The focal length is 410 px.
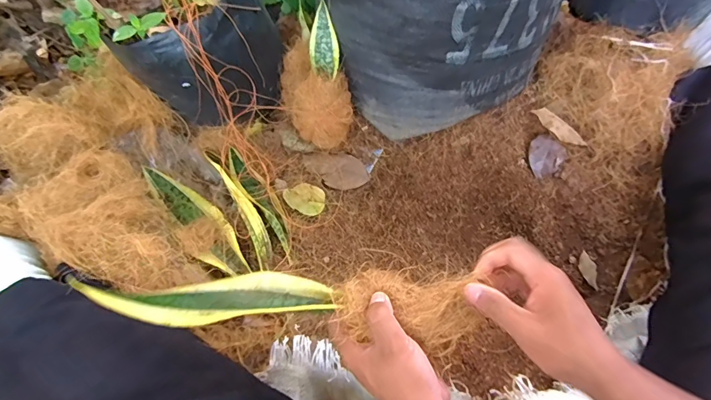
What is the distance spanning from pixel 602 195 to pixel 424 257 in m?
0.282

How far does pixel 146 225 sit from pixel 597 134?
2.193 feet

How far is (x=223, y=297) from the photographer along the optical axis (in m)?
0.397

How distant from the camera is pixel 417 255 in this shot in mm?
607

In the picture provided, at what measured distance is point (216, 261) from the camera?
56.5 centimetres

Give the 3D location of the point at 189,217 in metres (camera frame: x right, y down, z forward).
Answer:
(-0.248, 0.026, 0.608)

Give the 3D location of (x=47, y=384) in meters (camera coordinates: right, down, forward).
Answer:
(-0.330, 0.198, 0.436)

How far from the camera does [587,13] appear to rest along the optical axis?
715 mm

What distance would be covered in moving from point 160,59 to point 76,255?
267 millimetres

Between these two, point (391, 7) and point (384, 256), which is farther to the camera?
point (384, 256)

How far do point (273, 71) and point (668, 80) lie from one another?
0.614m

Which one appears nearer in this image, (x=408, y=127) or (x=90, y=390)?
(x=90, y=390)

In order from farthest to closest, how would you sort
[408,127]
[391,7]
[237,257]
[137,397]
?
1. [408,127]
2. [237,257]
3. [391,7]
4. [137,397]

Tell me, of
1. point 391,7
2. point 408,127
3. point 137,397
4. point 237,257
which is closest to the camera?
point 137,397

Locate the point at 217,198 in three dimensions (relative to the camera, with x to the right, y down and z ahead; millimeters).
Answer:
(-210, -3, 621)

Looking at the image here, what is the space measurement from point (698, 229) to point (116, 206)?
726 millimetres

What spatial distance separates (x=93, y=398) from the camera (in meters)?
0.425

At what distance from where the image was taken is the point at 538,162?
622mm

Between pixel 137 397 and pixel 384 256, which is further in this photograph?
pixel 384 256

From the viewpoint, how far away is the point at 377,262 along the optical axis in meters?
0.590

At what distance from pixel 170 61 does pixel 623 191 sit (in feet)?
2.172

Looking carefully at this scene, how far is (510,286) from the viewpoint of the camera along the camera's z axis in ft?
1.366

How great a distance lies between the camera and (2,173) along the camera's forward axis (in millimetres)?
626
